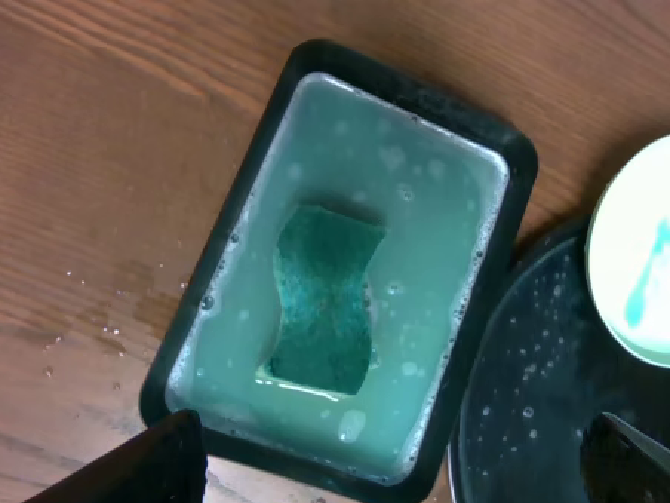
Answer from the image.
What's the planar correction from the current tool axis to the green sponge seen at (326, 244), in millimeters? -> The sideways and vertical offset from the gripper's axis to the green sponge seen at (326, 244) is 45 millimeters to the left and 55 millimeters down.
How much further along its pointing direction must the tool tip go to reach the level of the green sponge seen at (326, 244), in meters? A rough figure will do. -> Along the tool axis, the green sponge seen at (326, 244) sits beyond the tool tip by 0.22 meters.
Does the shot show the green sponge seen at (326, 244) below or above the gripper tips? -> In the shot, the green sponge seen at (326, 244) is above the gripper tips.
